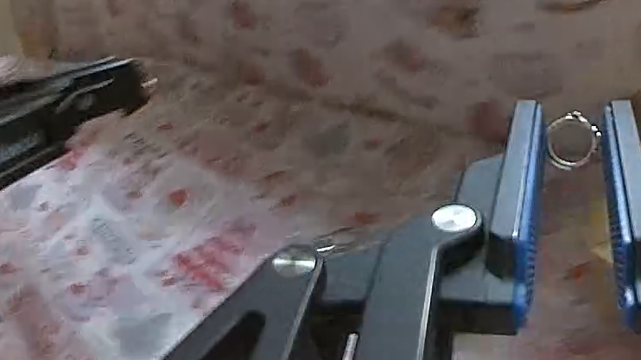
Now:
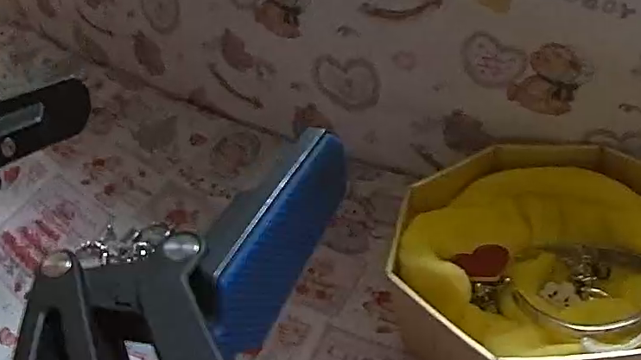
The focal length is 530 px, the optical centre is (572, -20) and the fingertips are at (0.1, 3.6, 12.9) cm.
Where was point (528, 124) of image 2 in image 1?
out of view
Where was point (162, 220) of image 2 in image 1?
[347, 223]
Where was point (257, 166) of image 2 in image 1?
[441, 161]
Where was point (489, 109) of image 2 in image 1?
out of view
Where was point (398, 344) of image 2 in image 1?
[596, 312]
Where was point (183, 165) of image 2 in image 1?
[361, 169]
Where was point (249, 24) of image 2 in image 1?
[421, 30]
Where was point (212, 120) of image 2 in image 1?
[384, 124]
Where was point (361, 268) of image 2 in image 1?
[557, 246]
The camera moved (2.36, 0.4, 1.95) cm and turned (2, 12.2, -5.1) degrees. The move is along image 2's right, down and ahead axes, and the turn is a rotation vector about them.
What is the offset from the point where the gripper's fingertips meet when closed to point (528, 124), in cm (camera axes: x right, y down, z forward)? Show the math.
In image 1: out of view, so can't triangulate
Depth by eye ≈ 23.0 cm
Right of the camera ≈ -2.0 cm
Down from the camera ≈ 6.4 cm
From the fingertips = (right, down, depth) - fingertips = (-2.0, 6.4, 23.0) - (0.1, 3.6, 12.9) = (-2.1, 2.8, 10.1) cm
Between the fingers? no
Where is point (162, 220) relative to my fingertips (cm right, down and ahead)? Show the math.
In image 1: (347, 223)
Lens distortion: too large to triangulate
Depth by eye ≈ 16.7 cm
Right of the camera ≈ -18.6 cm
Down from the camera ≈ 10.8 cm
From the fingertips = (right, down, depth) - fingertips = (-18.6, 10.8, 16.7) - (0.1, 3.6, 12.9) = (-18.7, 7.2, 3.8) cm
Between the fingers? no
